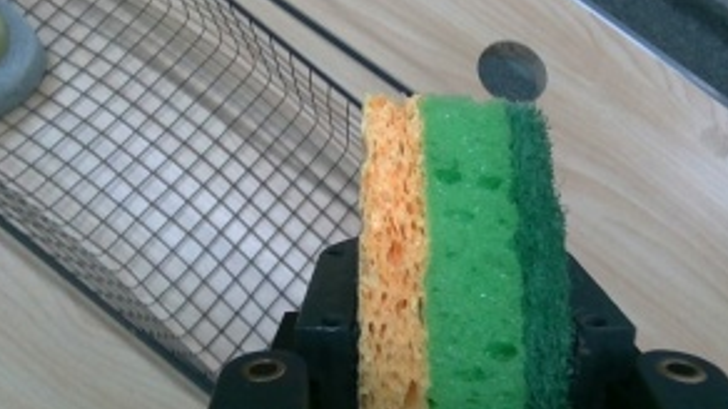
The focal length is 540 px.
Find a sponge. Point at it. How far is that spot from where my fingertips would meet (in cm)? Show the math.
Where the fingertips would meet: at (437, 288), depth ≈ 11.2 cm
Sponge: at (464, 278), depth ≈ 7.4 cm
Forward = object depth - fingertip depth = 7.4 - 11.2 = -3.8 cm
Right of the fingertips ≈ 0.1 cm
Down from the fingertips ≈ -0.4 cm
Distance = sqrt(forward^2 + right^2 + down^2) = sqrt((-3.8)^2 + 0.1^2 + (-0.4)^2) = 3.8 cm
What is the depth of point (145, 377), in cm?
28.2
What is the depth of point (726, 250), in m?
0.356
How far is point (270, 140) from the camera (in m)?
0.326
